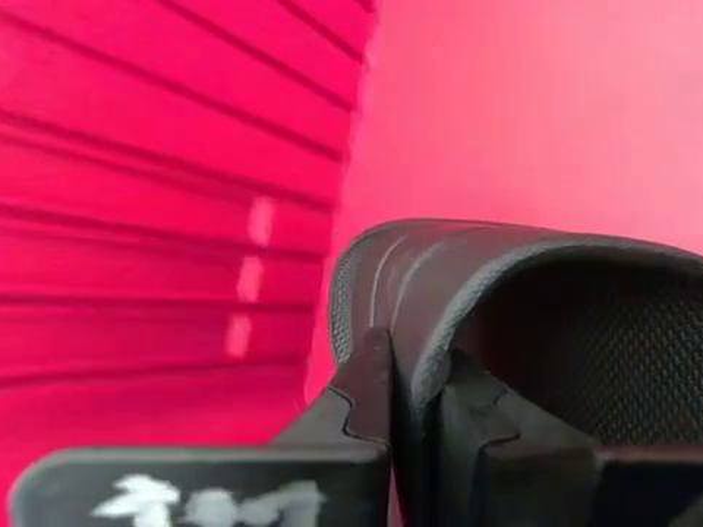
Query: Compare the depth of the surface at (400, 145) and the surface at (547, 356). Which is farther?
Result: The surface at (400, 145).
Query: does the surface at (692, 237) exceed 9 cm in distance from the camera
(Y/N)
Result: Y.
Query: So is the surface at (571, 394) further from the camera than 29 cm, would you say? (Y/N)
Result: N.
Query: Is the camera more than 40 cm away from the surface at (279, 397)? (Y/N)
Result: N.
Query: What distance separates the surface at (279, 397) from the surface at (400, 145)?
Result: About 16.0 cm.
